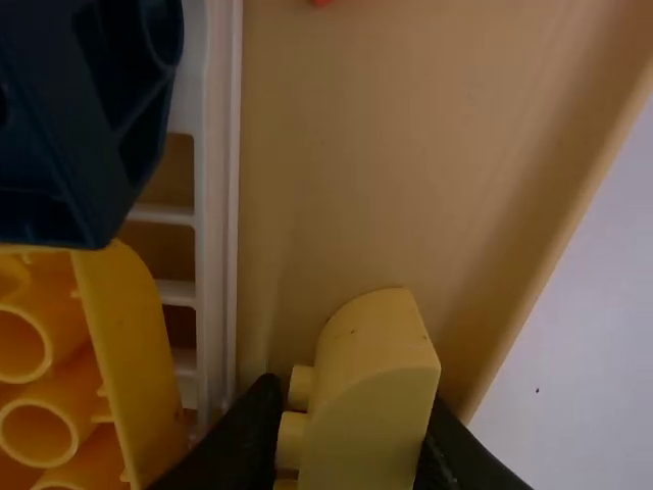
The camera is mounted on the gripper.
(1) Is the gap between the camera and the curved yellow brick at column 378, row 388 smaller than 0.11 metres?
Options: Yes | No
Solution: Yes
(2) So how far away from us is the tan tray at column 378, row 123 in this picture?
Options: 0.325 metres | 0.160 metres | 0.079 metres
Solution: 0.079 metres
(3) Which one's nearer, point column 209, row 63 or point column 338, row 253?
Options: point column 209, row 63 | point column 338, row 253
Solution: point column 209, row 63
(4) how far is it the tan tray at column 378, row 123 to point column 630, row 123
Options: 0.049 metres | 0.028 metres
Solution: 0.049 metres
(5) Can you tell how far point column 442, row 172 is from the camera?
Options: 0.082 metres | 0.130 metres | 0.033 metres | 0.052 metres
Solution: 0.082 metres
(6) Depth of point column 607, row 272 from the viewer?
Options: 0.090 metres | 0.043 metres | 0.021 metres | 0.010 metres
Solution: 0.090 metres
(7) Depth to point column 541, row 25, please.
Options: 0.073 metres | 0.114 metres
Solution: 0.073 metres
